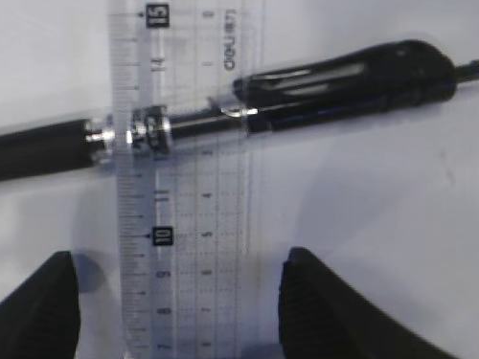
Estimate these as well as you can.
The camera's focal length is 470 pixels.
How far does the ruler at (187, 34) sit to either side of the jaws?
Right: 0.3cm.
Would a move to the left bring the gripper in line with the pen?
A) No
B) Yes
A)
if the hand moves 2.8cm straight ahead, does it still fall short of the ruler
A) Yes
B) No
B)
